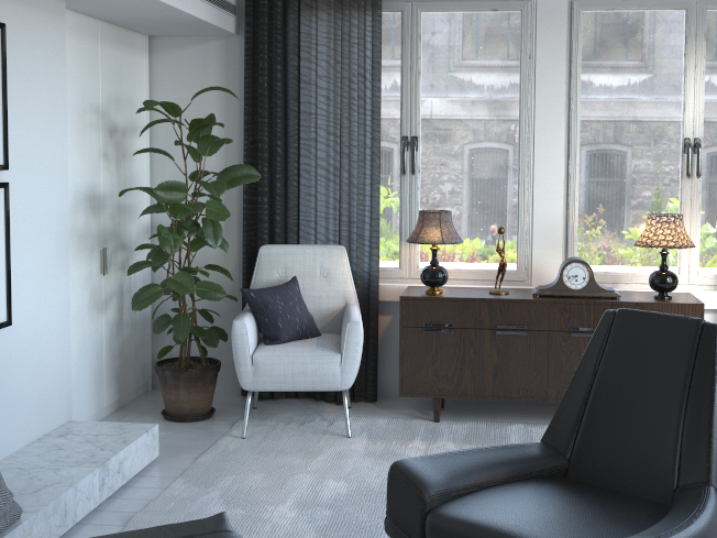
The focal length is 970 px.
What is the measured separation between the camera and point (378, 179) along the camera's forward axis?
4.91 m

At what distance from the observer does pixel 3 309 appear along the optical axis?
141 inches

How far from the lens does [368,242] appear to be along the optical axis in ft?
16.3

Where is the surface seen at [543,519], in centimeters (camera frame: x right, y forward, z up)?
(46, 241, -62)

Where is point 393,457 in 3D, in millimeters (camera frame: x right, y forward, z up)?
(147, 4114, -786)

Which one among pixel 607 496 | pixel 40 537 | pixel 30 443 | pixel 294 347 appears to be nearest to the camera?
pixel 607 496

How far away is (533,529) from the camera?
2.35 meters

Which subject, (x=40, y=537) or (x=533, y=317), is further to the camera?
(x=533, y=317)

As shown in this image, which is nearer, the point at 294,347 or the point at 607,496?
the point at 607,496

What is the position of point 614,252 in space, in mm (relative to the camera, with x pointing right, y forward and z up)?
(1304, 4911, 84)

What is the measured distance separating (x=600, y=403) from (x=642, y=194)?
7.63ft

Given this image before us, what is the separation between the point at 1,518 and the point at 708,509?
6.44 ft

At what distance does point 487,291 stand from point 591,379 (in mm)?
1951

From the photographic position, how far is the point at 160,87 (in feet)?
17.0

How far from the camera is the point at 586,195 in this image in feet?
16.1

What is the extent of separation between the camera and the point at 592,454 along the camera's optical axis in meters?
2.77

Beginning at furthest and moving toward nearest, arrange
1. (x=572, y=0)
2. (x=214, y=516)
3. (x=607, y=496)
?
(x=572, y=0)
(x=607, y=496)
(x=214, y=516)

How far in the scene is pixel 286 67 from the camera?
497cm

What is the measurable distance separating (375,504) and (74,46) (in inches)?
93.6

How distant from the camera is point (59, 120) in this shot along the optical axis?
13.1 ft

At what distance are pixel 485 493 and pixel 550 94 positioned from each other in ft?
9.02

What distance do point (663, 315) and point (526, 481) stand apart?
2.01 ft

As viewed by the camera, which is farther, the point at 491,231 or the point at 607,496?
the point at 491,231
